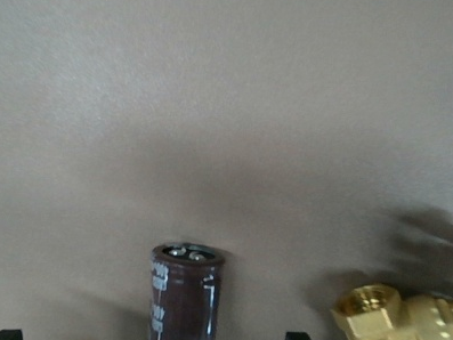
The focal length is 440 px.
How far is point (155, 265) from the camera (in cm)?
16.9
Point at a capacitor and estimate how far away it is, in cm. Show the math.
Position in the image: (186, 269)
Endpoints: (150, 326), (216, 332)
Span in pixels = sqrt((216 - 150)**2 + (332 - 326)**2) = 66 px
True span ~ 2.6 cm
Depth = focal length * true span / span in pixels = 440 * 2.6 / 66 = 17.3 cm
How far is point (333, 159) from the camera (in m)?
0.181
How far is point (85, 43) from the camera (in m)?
0.182
